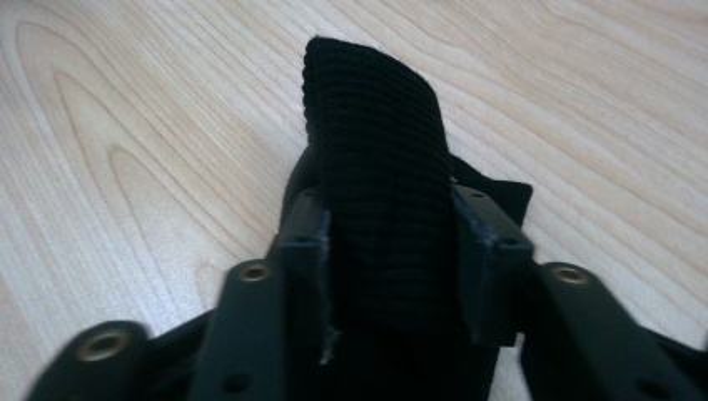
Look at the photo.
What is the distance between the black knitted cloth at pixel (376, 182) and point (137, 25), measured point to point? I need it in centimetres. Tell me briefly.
About 14.6 centimetres, straight-line.

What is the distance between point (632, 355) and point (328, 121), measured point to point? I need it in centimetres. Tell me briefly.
About 7.1 centimetres, straight-line.

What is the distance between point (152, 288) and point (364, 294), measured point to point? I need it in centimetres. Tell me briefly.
About 7.0 centimetres, straight-line.

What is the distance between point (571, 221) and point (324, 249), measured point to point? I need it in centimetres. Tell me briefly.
About 9.1 centimetres, straight-line.

